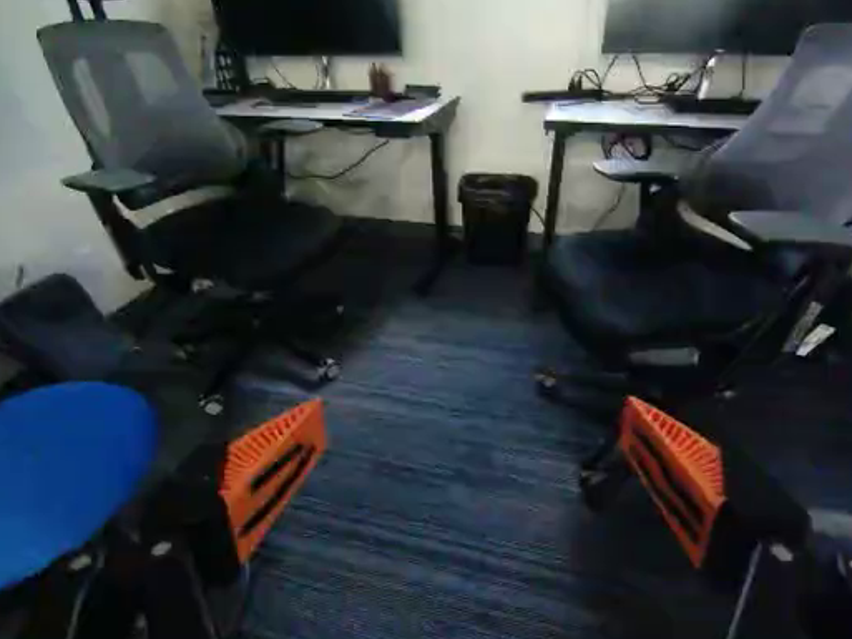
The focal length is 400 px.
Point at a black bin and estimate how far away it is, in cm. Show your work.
Position in the image: (495, 201)
Endpoints: (494, 265), (498, 175)
Span in the image = √((498 - 494)² + (265 - 175)²) = 90 px
Real span ≈ 42.9 cm
Distance from the camera = focal length · real span / span in the image = 400 · 42.9 / 90 = 190.7 cm
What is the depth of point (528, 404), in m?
1.298
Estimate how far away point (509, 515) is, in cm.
101.1
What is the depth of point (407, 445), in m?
1.180
